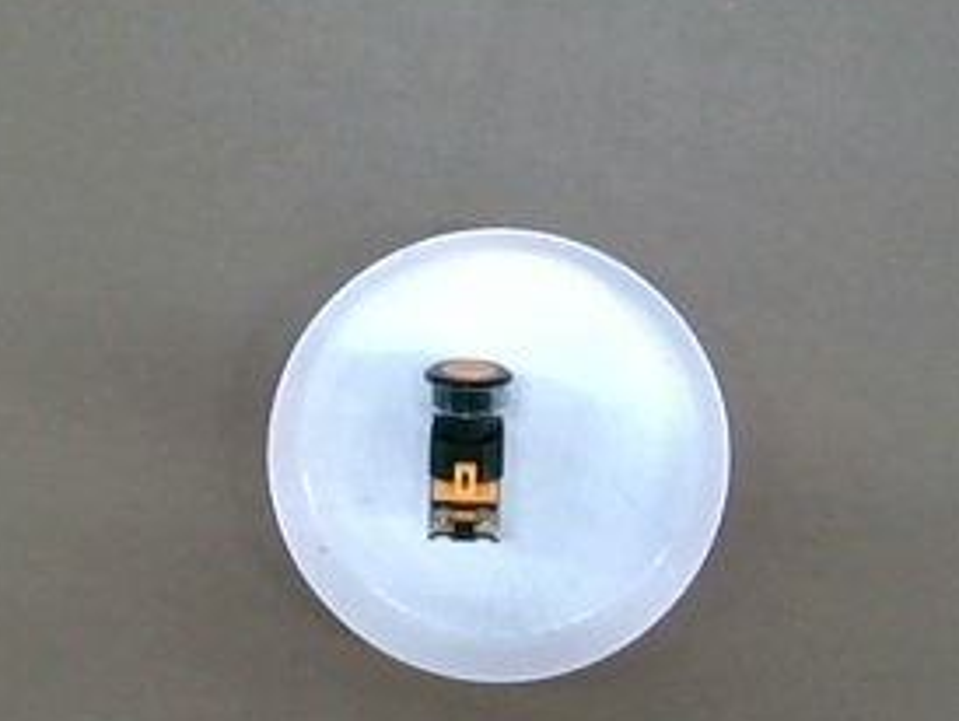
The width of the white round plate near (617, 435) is 7 inches.
